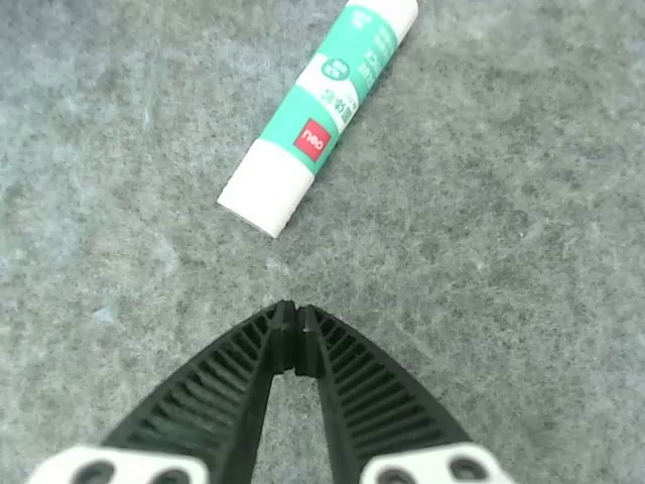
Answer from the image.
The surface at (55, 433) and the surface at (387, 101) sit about 0.139 m from each other.
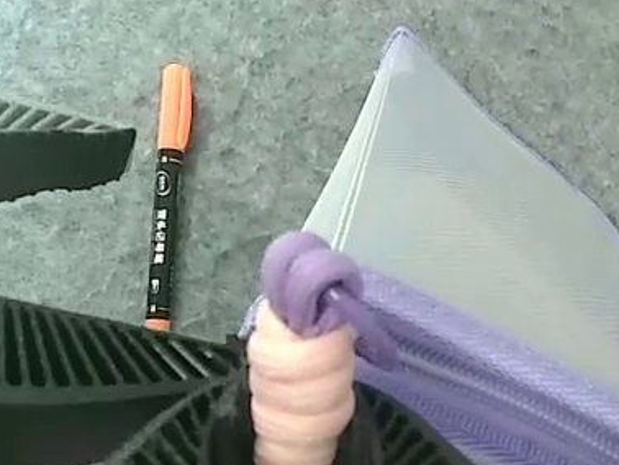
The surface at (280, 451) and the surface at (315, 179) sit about 0.234 m from each other.
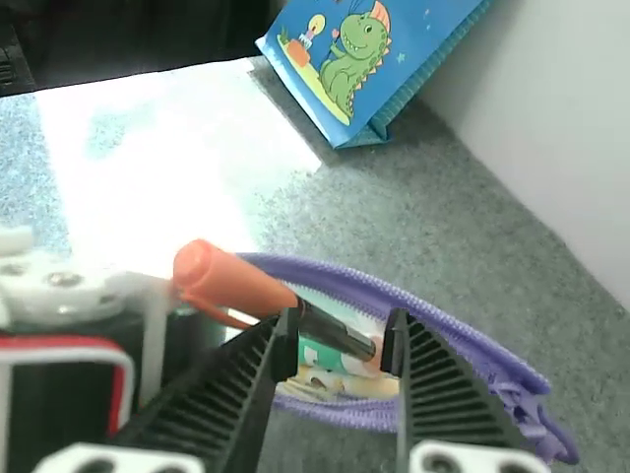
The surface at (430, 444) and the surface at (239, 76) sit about 0.507 m from each other.
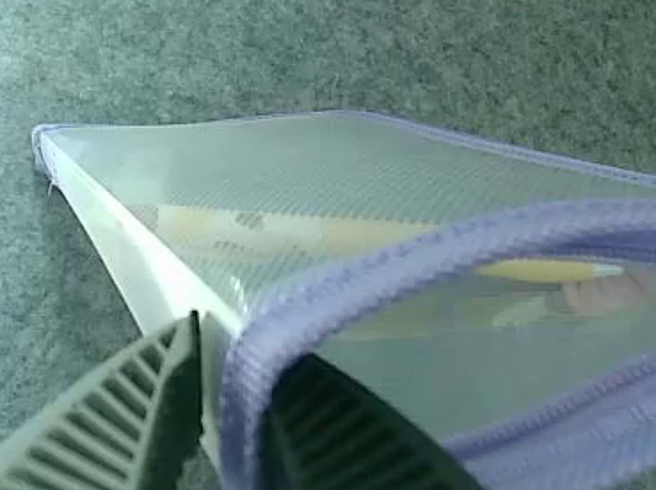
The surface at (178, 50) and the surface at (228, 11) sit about 0.029 m from each other.
